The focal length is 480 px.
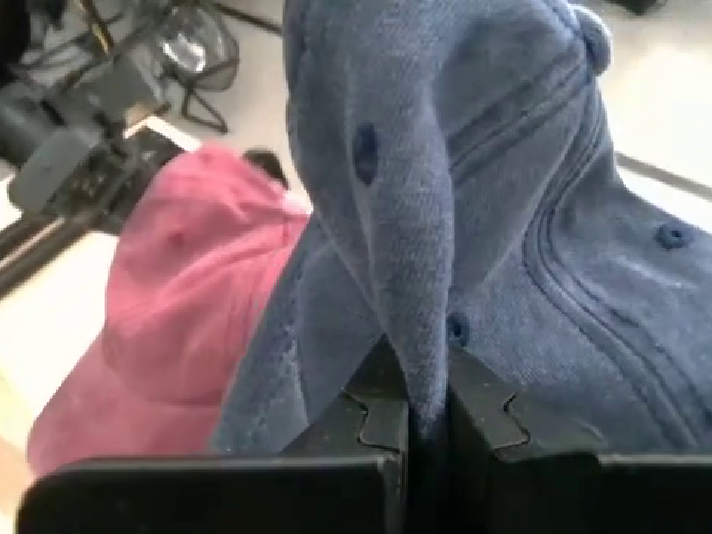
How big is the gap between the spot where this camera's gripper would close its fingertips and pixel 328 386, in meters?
0.023

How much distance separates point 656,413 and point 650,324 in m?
0.025

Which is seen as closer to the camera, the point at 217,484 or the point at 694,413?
the point at 217,484

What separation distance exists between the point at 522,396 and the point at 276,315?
0.069 metres

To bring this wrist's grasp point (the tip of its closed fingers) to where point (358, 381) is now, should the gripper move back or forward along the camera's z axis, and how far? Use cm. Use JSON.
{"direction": "back", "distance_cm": 3.0}

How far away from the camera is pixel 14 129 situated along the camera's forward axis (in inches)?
10.99

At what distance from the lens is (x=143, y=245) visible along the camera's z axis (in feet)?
0.928

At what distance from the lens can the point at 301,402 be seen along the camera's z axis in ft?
0.380

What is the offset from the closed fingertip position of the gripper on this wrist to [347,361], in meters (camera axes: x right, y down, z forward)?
(-0.017, 0.002, 0.002)

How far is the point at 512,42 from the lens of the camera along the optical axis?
0.121 metres

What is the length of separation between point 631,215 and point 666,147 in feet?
6.322

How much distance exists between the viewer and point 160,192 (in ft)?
0.957

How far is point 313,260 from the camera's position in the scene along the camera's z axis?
120 mm

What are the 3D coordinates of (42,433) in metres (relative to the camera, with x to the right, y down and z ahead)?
(-0.177, 0.094, 0.276)

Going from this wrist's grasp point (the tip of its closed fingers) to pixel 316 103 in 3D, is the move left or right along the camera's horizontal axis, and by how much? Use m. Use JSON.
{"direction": "left", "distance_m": 0.023}

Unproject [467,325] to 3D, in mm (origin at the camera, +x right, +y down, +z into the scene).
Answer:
(30, 15, 126)

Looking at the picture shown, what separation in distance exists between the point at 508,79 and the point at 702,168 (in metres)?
1.950

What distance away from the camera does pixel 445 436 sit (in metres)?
0.076

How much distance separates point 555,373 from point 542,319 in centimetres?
1.5

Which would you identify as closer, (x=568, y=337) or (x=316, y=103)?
(x=316, y=103)

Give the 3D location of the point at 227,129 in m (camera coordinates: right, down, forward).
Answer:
(-0.543, -0.583, 2.070)

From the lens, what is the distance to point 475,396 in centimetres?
7.2

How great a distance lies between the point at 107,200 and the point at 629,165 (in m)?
1.841

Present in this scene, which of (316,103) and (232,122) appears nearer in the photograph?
(316,103)

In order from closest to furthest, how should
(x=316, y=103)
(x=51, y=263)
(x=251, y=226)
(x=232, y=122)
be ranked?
(x=316, y=103) < (x=251, y=226) < (x=51, y=263) < (x=232, y=122)

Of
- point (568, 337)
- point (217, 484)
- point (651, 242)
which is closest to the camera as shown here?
point (217, 484)

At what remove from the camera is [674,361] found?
0.122 meters
